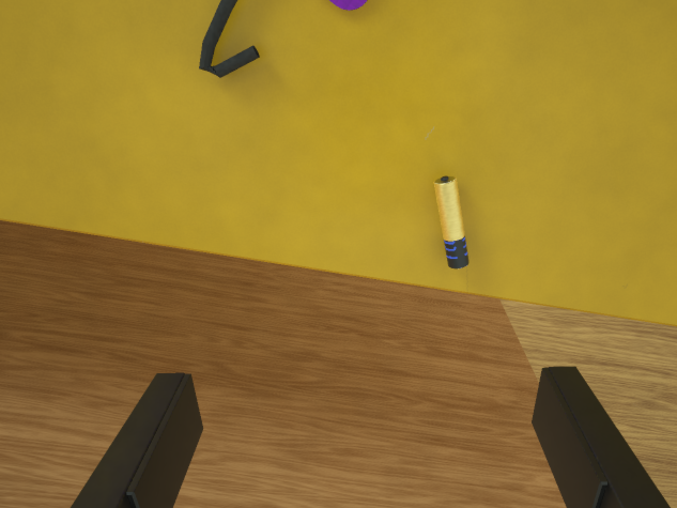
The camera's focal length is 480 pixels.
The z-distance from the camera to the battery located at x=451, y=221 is 219 mm.
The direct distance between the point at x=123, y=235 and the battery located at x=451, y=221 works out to 162 mm.
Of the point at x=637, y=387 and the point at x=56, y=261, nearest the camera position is the point at x=56, y=261.
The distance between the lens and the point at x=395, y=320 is 752 mm.
